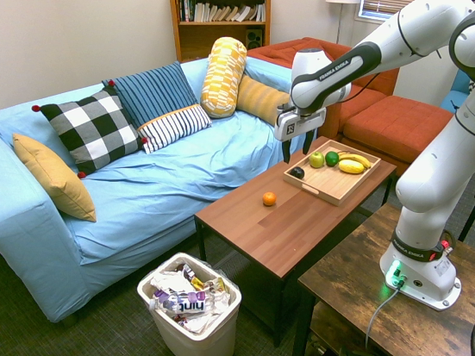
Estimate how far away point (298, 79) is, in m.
0.861
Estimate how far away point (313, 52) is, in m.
0.919
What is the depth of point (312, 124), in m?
1.088
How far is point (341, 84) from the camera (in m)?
0.791
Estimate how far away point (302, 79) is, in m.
0.851
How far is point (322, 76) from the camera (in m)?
0.809
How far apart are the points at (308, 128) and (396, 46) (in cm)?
41.2
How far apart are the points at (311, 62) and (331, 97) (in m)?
0.122
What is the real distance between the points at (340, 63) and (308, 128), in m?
0.327
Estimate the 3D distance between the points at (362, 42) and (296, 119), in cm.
32.5
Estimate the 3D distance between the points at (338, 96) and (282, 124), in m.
0.180
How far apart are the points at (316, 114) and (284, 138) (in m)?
0.146
